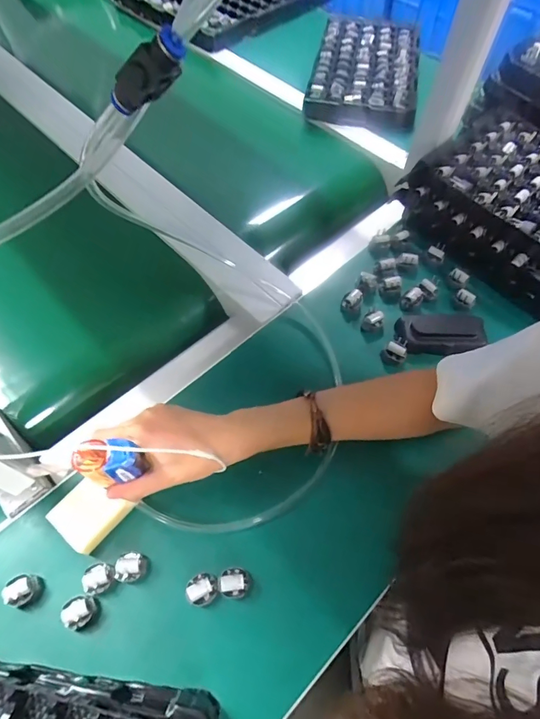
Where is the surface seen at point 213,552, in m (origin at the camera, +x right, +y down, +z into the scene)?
(-0.054, 0.187, 0.405)

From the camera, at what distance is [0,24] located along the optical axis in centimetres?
175.9

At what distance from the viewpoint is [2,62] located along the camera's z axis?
2.741 ft

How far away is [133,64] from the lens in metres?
0.201

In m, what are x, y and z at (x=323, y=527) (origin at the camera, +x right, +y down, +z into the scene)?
(0.053, 0.166, 0.414)

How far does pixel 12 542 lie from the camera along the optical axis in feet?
1.340

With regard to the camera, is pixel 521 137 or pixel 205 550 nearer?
pixel 205 550

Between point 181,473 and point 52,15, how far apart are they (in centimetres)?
180.7

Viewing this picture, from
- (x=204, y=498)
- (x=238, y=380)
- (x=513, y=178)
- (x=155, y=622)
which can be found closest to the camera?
(x=155, y=622)

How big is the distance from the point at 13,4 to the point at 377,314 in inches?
77.99

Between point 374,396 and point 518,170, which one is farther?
point 518,170

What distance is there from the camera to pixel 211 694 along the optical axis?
351mm

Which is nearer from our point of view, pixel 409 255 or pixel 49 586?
pixel 49 586

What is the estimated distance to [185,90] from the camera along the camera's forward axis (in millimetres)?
808

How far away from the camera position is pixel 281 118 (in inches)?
30.55

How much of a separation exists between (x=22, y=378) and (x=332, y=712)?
54.1 centimetres

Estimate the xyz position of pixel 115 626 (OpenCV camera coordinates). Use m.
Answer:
(-0.139, 0.241, 0.377)

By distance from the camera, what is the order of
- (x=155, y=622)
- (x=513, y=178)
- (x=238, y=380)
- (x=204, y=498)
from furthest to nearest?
(x=513, y=178)
(x=238, y=380)
(x=204, y=498)
(x=155, y=622)

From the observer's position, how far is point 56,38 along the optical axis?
152.8 centimetres

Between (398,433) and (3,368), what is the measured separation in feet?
1.687

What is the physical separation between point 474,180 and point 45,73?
1.946 metres

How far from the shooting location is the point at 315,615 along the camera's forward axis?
38.6 centimetres

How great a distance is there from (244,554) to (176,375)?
235mm
